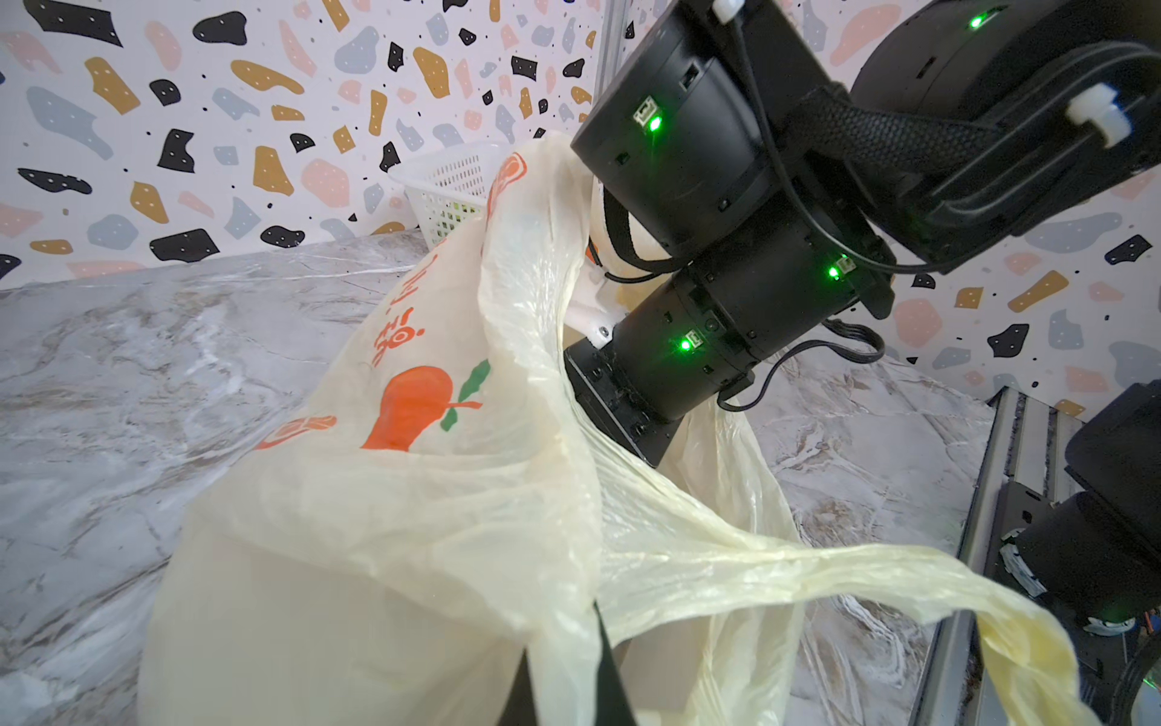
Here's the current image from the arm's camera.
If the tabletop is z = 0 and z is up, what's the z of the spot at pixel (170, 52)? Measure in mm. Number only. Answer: 178
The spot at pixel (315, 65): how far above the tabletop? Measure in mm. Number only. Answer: 177
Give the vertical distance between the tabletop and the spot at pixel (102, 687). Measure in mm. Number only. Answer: 0
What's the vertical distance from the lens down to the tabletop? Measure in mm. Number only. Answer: 251
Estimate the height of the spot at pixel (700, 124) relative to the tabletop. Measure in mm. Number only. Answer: 236
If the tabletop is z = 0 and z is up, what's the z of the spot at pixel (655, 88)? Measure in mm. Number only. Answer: 242
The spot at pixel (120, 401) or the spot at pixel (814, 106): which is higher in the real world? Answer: spot at pixel (814, 106)
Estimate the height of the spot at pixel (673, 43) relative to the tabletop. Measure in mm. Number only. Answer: 252
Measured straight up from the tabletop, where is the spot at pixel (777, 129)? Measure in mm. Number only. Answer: 238
